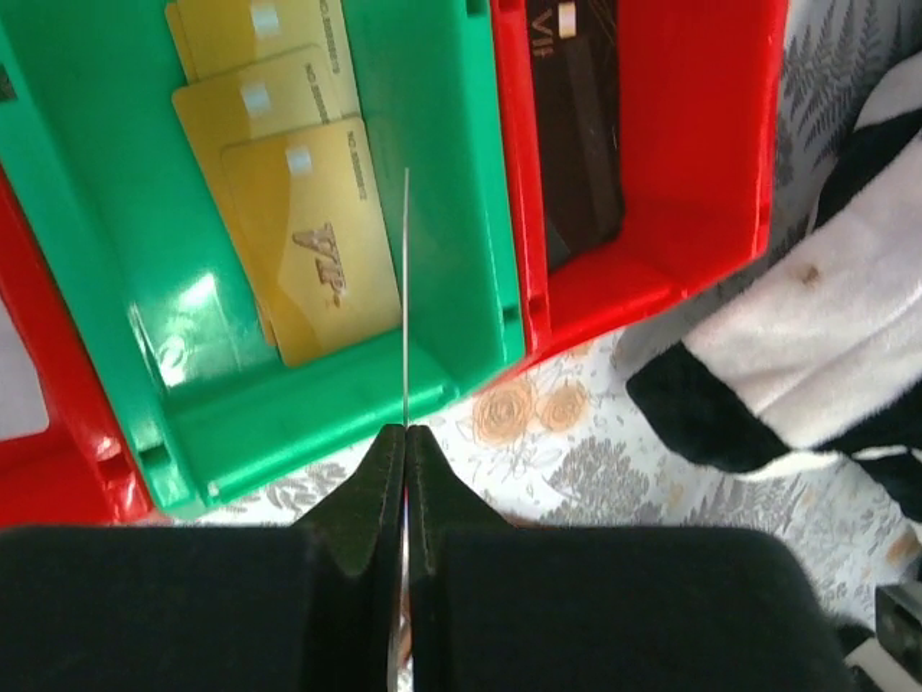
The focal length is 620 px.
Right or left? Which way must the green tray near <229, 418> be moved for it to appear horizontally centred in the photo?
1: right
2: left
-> 1
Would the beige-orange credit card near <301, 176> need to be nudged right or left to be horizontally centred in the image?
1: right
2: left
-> 1
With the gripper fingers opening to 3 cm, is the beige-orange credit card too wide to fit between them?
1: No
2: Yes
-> 2
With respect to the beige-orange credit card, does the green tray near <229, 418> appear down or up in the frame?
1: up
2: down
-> 2
